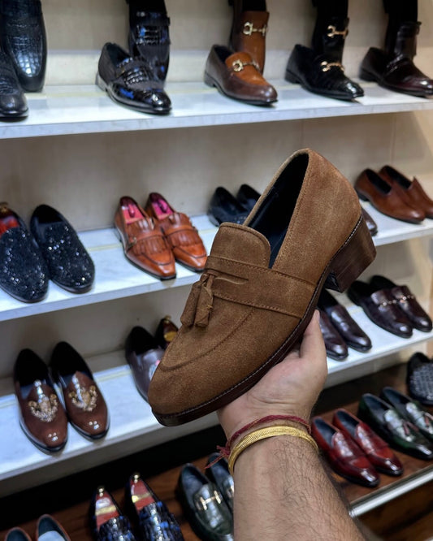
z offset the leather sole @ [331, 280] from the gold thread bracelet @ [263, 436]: 11.5 centimeters.
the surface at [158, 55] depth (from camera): 103.0 centimeters.
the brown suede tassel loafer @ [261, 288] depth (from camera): 75.5 centimeters.
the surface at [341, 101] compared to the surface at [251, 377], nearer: The surface at [251, 377].
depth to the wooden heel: 84.5 centimeters.
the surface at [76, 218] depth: 112.1 centimeters.
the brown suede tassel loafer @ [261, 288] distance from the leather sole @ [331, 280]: 10.8 centimeters.
